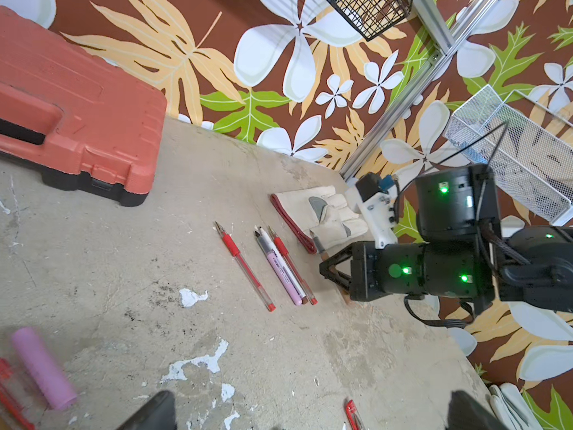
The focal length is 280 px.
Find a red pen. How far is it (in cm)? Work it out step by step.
Pixel: (225, 236)
Edges: (215, 222), (273, 310)
Size in pixels = √((273 − 215)² + (310 − 222)²) = 105 px
Physical size ≈ 13.8 cm
Distance = focal length × physical size ÷ size in pixels = 280 × 13.8 ÷ 105 = 36.8 cm
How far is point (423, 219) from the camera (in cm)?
28.5
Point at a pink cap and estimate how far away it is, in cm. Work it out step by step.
Pixel: (46, 373)
Edges: (18, 330), (68, 406)
Size in pixels = √((68 − 18)² + (406 − 330)²) = 91 px
Physical size ≈ 5.9 cm
Distance = focal length × physical size ÷ size in pixels = 280 × 5.9 ÷ 91 = 18.2 cm
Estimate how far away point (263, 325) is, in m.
0.334
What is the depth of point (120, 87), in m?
0.345
